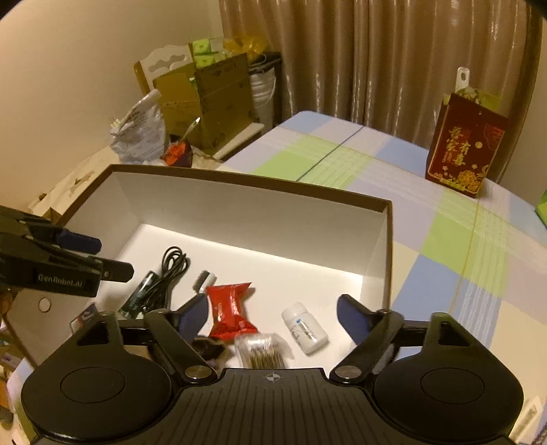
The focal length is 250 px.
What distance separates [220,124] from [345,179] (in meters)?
0.855

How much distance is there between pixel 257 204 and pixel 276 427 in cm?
22.1

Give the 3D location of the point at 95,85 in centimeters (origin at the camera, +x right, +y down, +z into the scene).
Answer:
(-99.0, -84.1, 96.8)

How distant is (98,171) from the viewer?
1054mm

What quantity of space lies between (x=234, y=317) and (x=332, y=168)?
0.973ft

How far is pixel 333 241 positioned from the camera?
0.254 m

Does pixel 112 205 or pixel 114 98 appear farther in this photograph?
pixel 114 98

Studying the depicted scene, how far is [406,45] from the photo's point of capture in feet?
2.666

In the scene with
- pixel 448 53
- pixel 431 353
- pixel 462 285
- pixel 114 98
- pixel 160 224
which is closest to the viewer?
pixel 431 353

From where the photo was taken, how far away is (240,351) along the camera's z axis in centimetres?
21.6

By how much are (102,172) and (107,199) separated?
3.8 cm

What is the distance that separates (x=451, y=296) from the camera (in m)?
0.248

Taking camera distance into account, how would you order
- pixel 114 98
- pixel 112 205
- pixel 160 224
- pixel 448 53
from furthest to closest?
pixel 114 98 → pixel 448 53 → pixel 160 224 → pixel 112 205

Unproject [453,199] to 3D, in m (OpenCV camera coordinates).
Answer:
(0.304, -0.063, 0.350)

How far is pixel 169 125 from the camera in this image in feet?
3.316

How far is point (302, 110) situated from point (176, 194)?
56.48 inches

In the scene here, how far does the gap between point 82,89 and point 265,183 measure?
4.780 feet

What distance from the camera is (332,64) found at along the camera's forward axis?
1.110 meters

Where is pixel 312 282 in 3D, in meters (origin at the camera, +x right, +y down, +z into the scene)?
(0.044, 0.051, 0.283)

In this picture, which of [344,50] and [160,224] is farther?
[344,50]

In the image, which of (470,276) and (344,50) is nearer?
(470,276)

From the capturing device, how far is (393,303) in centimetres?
25.5

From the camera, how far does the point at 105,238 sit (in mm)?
300
